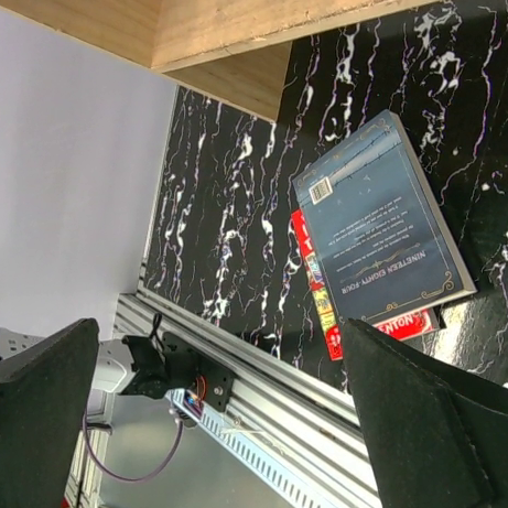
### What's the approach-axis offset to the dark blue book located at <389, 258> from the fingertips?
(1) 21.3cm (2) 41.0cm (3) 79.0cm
1

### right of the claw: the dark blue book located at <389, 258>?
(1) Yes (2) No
1

